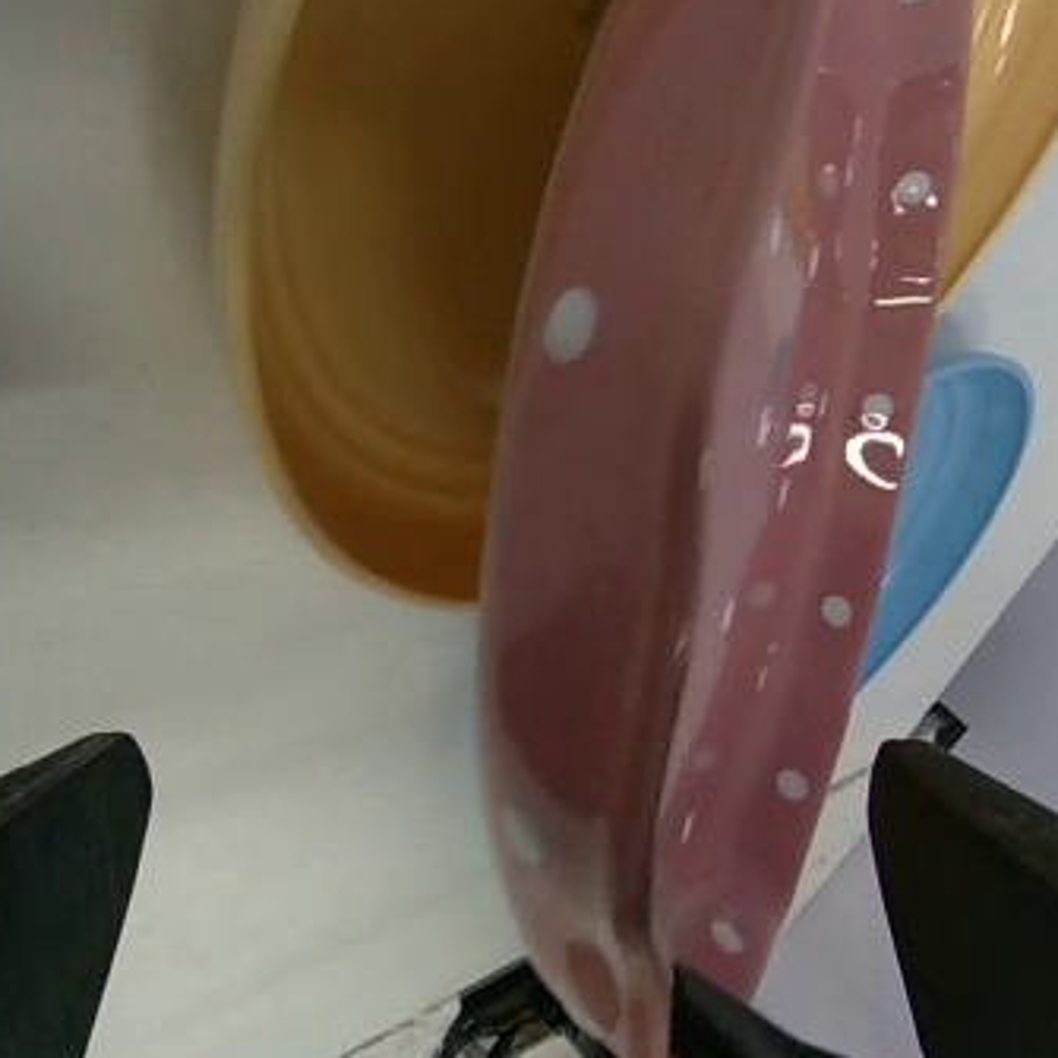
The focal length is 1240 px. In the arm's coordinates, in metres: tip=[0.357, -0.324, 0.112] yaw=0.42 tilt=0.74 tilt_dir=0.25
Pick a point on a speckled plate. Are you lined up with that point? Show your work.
Speckled plate: pixel (731, 298)
Going straight down, the gripper lands at: (153, 386)
Offset right in the picture ~ 0.027 m
Offset up in the picture ~ 0.057 m
Picture right, in the arm's axes = (cos(yaw), sin(yaw)) = (cos(0.42), sin(0.42)) = (0.913, 0.408)
Picture up, in the arm's axes = (-sin(yaw), cos(yaw)) = (-0.408, 0.913)
Move = offset right * picture right + offset up * picture up = 0.027 * (0.913, 0.408) + 0.057 * (-0.408, 0.913) = (0.001, 0.063) m
New position = tip + move = (0.357, -0.324) + (0.001, 0.063) = (0.358, -0.261) m
Length of the move = sqrt(0.001**2 + 0.063**2) = 0.063 m
Lined up (within 0.02 m)? 0.063 >= 0.02, so no
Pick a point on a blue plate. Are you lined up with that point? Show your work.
Blue plate: pixel (990, 386)
Going straight down, the gripper lands at: (153, 386)
Offset right in the picture ~ 0.224 m
Offset up in the picture ~ -0.134 m
Picture right, in the arm's axes = (cos(yaw), sin(yaw)) = (cos(0.42), sin(0.42)) = (0.913, 0.408)
Picture up, in the arm's axes = (-sin(yaw), cos(yaw)) = (-0.408, 0.913)
Move = offset right * picture right + offset up * picture up = 0.224 * (0.913, 0.408) + (-0.134) * (-0.408, 0.913) = (0.259, -0.031) m
New position = tip + move = (0.357, -0.324) + (0.259, -0.031) = (0.616, -0.355) m
Length of the move = sqrt(0.259**2 + (-0.031)**2) = 0.261 m
Lined up (within 0.02 m)? 0.261 >= 0.02, so no
